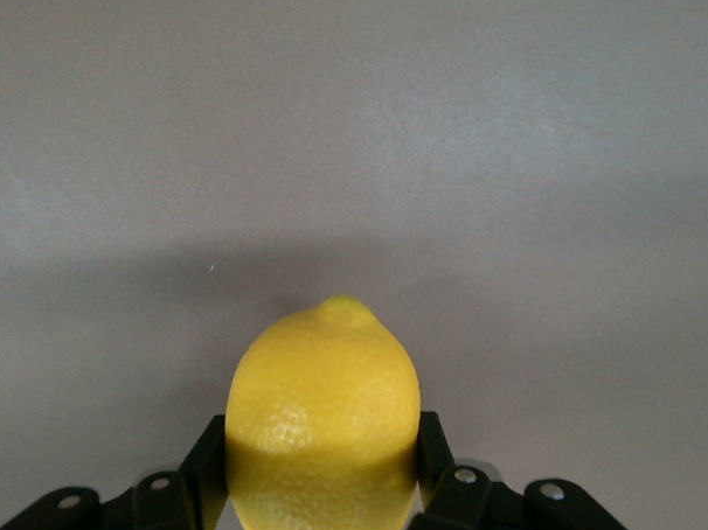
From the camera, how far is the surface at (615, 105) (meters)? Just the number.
0.194
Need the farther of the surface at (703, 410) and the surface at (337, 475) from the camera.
surface at (703, 410)
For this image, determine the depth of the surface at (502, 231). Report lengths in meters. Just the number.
0.200
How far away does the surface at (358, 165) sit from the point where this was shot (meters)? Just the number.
0.198
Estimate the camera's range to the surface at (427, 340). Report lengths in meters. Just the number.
0.207
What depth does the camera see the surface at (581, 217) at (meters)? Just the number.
0.200
